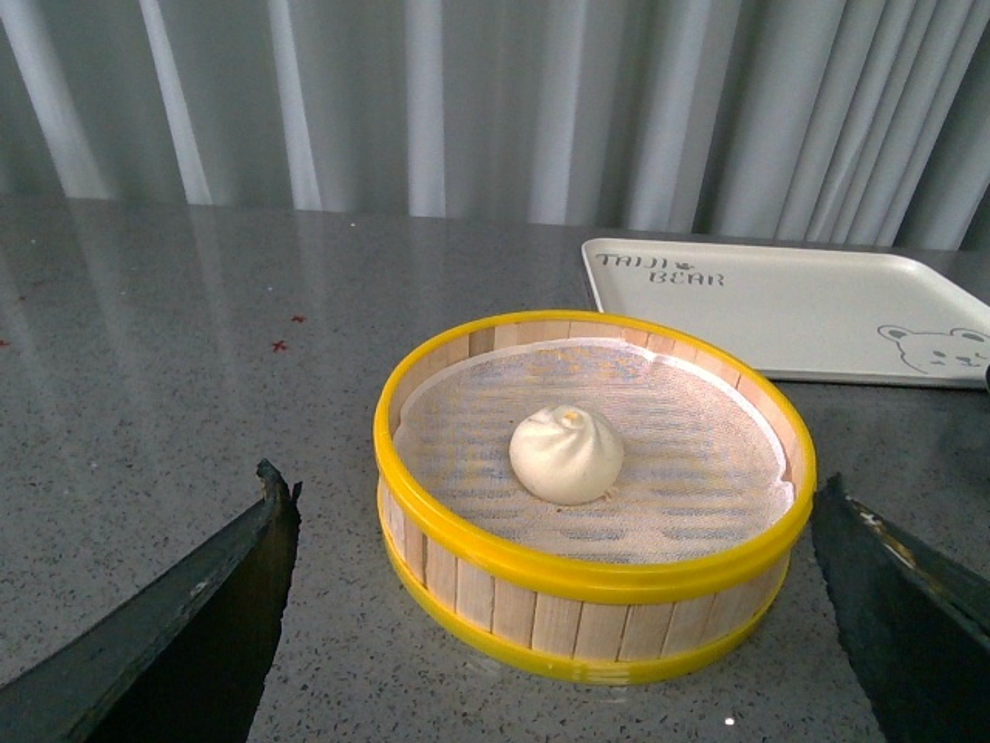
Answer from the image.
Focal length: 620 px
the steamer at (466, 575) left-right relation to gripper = left
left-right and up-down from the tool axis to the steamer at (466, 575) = 1.9 centimeters to the left / 11.9 centimeters down
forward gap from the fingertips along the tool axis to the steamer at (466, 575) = 9.6 centimeters
